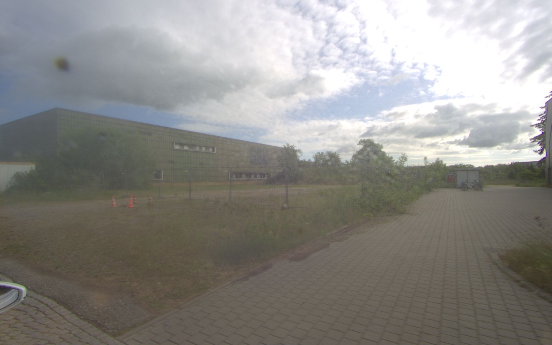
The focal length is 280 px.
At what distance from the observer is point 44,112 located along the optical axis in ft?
130

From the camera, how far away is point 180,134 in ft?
176

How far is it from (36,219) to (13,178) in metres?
17.6

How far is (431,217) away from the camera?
10.3 meters

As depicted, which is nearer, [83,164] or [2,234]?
[2,234]

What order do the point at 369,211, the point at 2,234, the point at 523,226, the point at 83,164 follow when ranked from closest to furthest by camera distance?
1. the point at 2,234
2. the point at 523,226
3. the point at 369,211
4. the point at 83,164

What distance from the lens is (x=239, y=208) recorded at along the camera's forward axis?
12.5 meters

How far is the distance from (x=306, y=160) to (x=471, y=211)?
54095 mm

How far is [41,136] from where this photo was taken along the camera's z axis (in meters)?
40.2

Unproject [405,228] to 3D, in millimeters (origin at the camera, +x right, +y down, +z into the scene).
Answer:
(3761, 1404, 8200)

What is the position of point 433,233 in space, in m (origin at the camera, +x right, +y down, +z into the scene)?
(4.08, 1.39, 7.31)

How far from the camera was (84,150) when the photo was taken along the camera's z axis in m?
28.1

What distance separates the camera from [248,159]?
71650 millimetres

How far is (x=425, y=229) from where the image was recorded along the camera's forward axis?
7900 mm

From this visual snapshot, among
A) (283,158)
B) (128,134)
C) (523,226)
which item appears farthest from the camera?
(283,158)

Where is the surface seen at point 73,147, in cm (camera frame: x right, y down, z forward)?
(-2019, -288, 2815)

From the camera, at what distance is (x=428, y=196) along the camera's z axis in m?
22.2

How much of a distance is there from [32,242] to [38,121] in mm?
45130

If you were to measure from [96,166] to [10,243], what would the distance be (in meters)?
24.3

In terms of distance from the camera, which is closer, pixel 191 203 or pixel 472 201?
pixel 191 203

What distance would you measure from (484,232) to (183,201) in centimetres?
1310

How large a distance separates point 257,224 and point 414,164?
70.1m

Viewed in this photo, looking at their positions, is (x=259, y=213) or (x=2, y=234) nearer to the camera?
(x=2, y=234)
